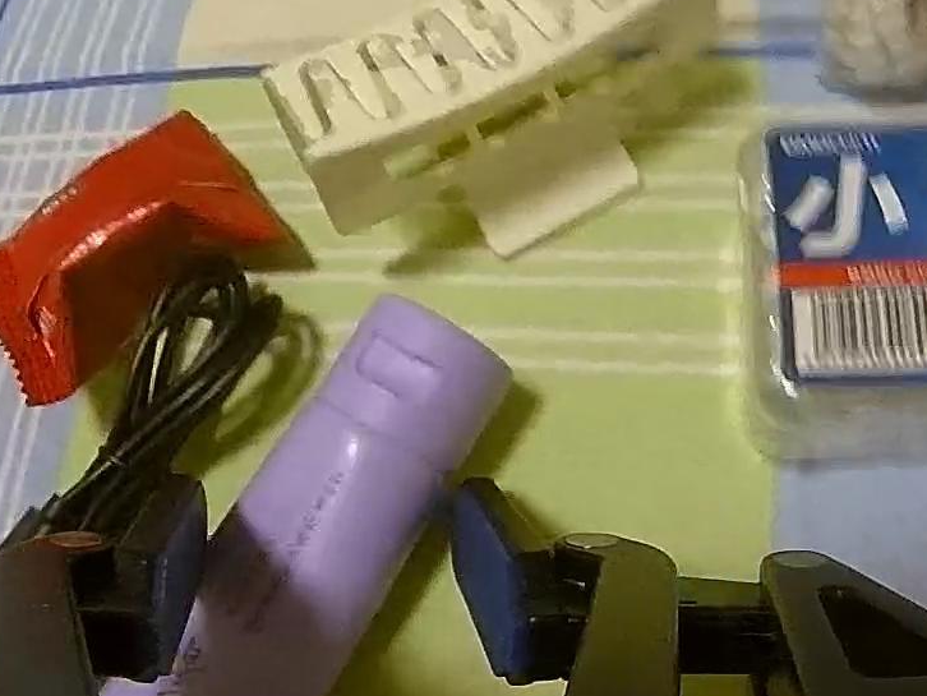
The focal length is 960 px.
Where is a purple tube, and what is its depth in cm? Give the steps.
Position in the image: (327, 519)
Opposite edges: (232, 511), (375, 611)
Size in the image = √((375 - 232)² + (611 - 511)²) = 174 px
Physical size ≈ 2.8 cm
Distance from the camera = focal length × physical size / size in the image = 960 × 2.8 / 174 = 15.4 cm
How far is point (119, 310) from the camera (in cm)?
19.8
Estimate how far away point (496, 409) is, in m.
0.163
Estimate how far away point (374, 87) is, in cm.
16.9
